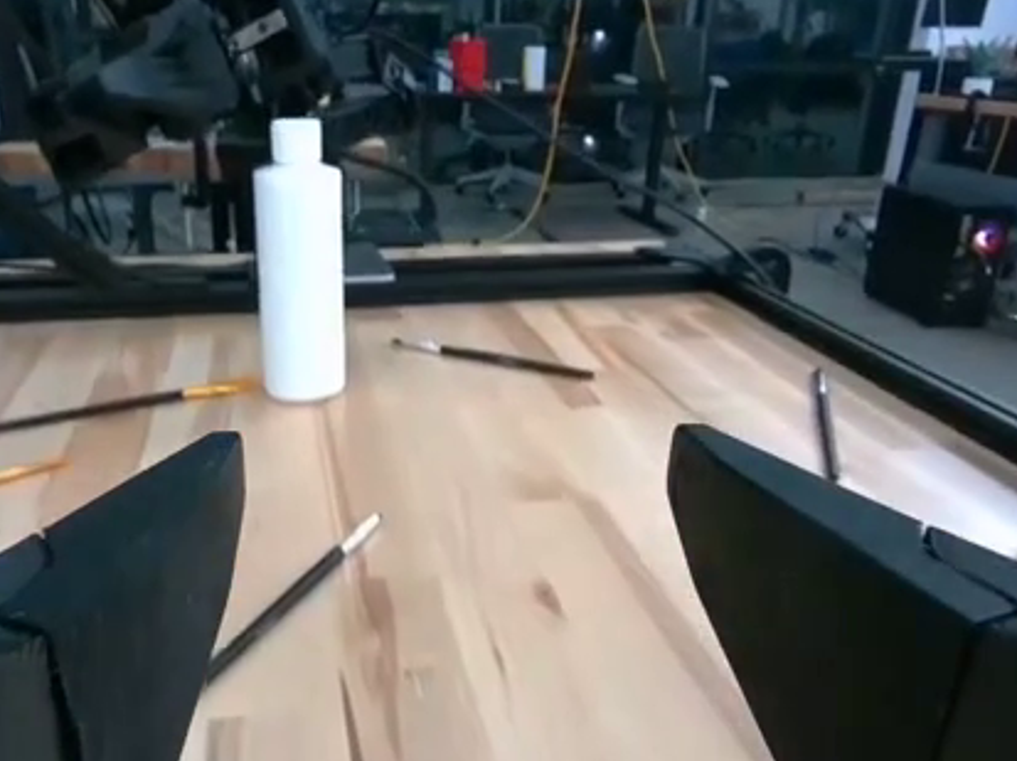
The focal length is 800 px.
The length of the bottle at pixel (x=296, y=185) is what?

Approx. 16.0 centimetres

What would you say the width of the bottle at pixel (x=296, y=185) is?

Approx. 4.8 centimetres

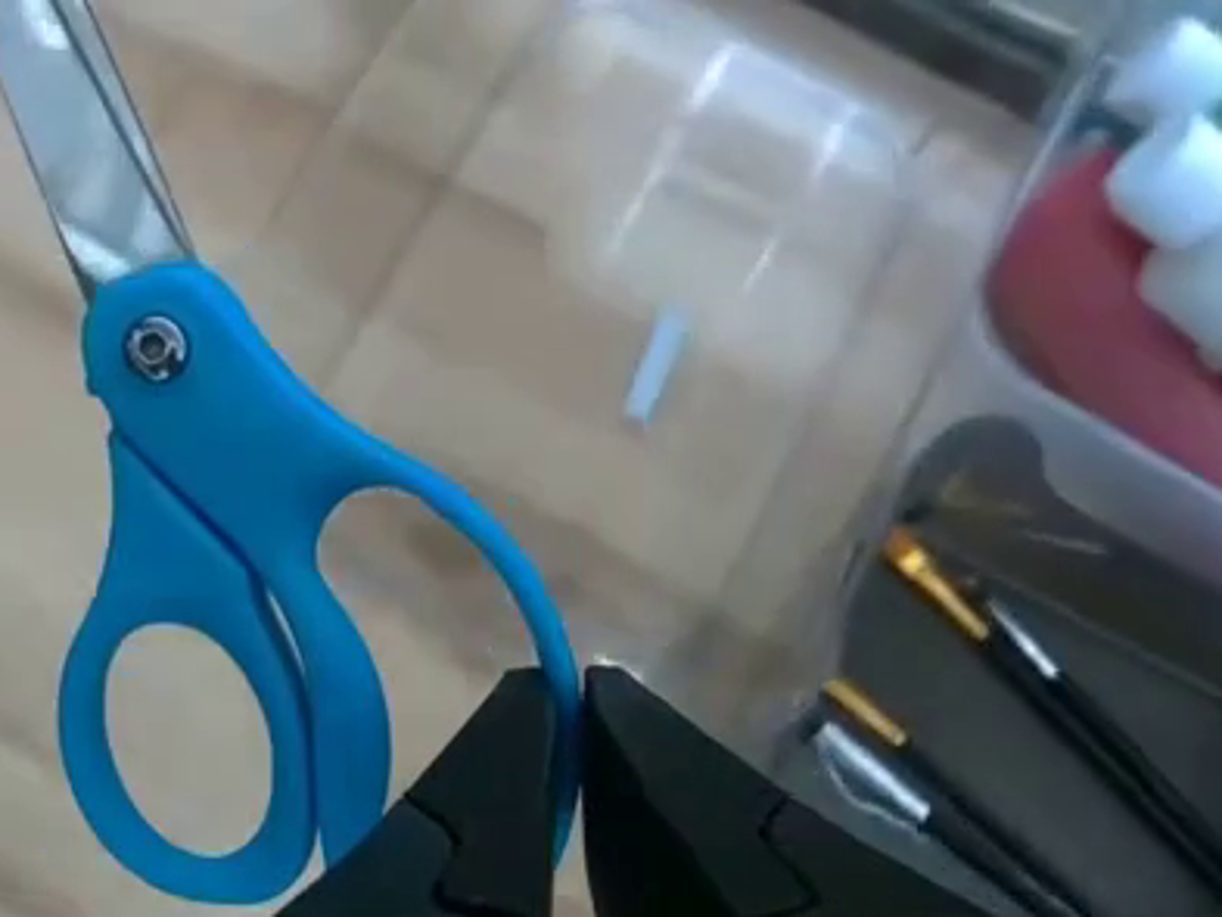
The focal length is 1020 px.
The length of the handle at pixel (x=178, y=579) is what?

Approx. 4.9 centimetres

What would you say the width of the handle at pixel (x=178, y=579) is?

Approx. 2.8 centimetres

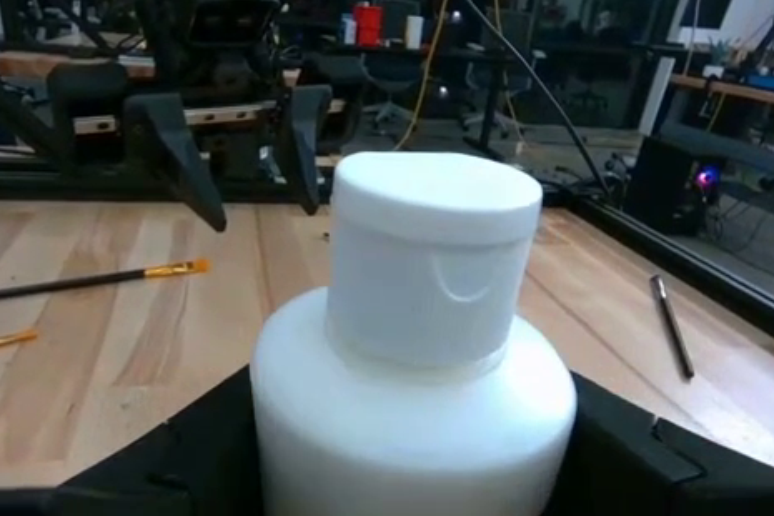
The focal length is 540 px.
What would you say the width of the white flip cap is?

Approx. 2.6 centimetres

